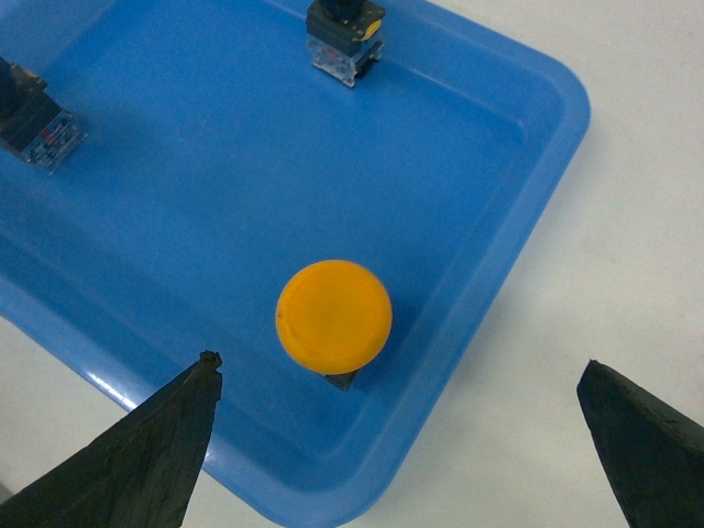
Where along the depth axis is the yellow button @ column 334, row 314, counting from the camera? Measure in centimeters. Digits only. 14.6
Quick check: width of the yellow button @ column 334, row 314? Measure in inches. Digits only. 1.5
